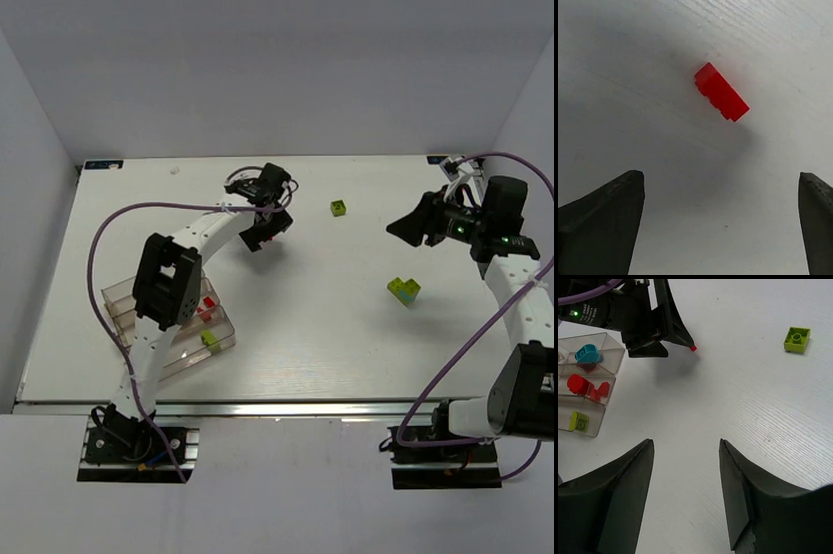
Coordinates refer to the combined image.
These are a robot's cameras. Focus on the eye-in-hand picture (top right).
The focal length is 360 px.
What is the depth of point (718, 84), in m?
0.153
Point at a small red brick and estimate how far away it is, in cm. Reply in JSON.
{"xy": [721, 91], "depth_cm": 15.4}
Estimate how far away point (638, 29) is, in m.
0.149
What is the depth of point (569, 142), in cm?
16.2
